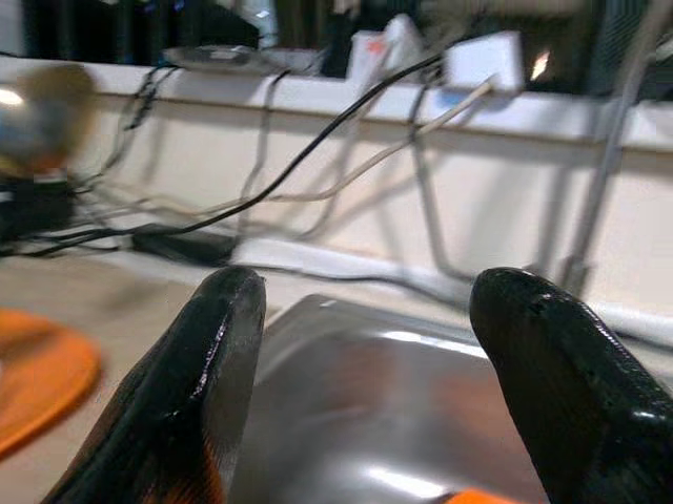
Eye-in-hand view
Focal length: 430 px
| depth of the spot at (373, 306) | 47.7 cm |
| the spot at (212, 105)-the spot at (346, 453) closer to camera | The spot at (346, 453) |
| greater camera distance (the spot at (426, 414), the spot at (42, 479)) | The spot at (426, 414) |
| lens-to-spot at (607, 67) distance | 47.2 cm |
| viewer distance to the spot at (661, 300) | 43.4 cm |
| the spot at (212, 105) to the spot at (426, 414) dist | 45.8 cm |
